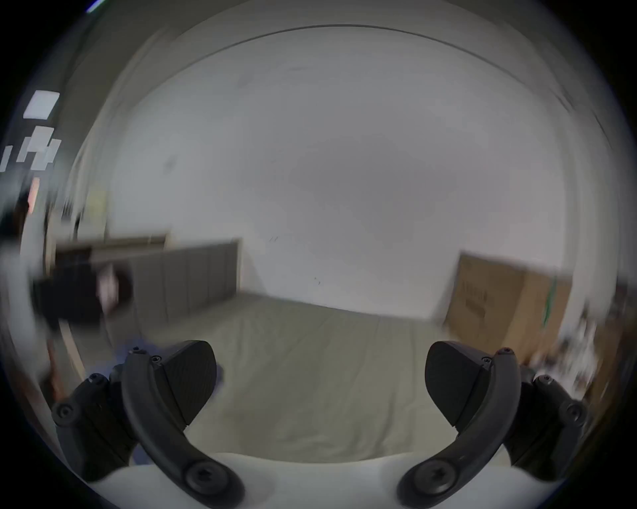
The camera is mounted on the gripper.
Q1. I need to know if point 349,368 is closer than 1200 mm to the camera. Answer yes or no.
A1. yes

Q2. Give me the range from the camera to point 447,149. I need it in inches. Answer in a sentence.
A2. The camera sees point 447,149 at a depth of 36.3 in.

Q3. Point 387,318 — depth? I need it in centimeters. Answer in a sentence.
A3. Point 387,318 lies at roughly 101.9 cm from the camera.

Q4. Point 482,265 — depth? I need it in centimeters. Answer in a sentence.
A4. Point 482,265 lies at roughly 72.9 cm from the camera.

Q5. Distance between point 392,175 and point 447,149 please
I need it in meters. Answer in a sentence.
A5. In the real scene, point 392,175 and point 447,149 are separated by 0.458 m, point to point.

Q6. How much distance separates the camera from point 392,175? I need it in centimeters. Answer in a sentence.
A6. Point 392,175 lies at roughly 103.5 cm from the camera.

